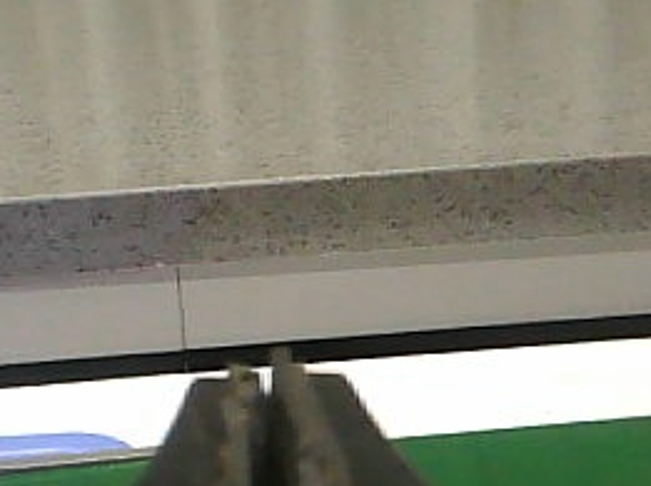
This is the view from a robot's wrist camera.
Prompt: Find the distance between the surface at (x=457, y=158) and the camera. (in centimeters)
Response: 57.6 cm.

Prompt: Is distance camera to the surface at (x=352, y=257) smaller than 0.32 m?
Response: No.

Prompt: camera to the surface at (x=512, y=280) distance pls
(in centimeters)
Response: 60.2 cm.

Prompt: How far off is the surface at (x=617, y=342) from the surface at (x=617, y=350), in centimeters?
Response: 0.8 cm.

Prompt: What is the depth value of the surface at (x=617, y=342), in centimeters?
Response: 60.0 cm.

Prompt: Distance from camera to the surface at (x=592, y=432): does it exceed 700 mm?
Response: No.

